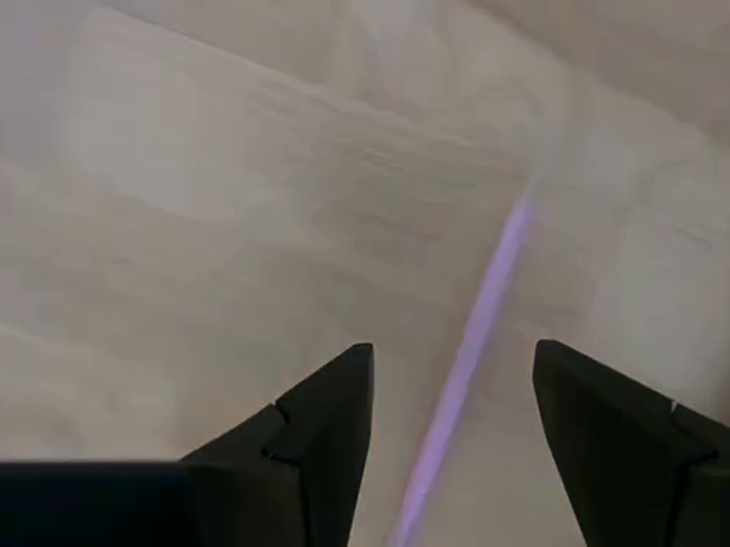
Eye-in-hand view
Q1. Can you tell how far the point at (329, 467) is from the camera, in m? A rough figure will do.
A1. About 0.07 meters.

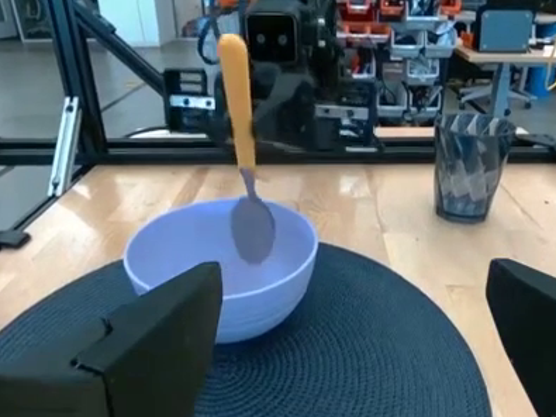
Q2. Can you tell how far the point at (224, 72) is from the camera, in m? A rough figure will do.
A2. About 0.29 meters.

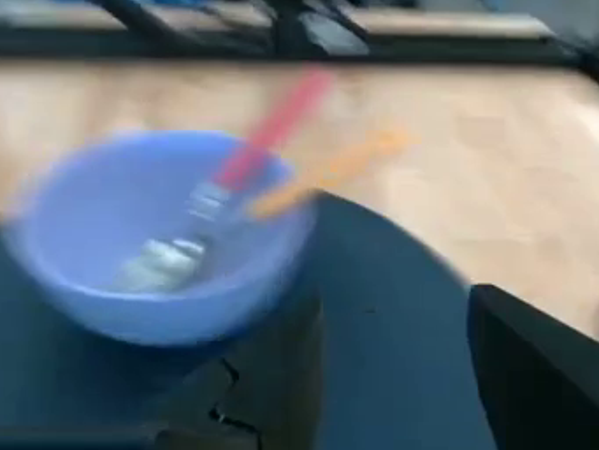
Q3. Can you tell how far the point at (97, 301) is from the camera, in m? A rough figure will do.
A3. About 0.27 meters.

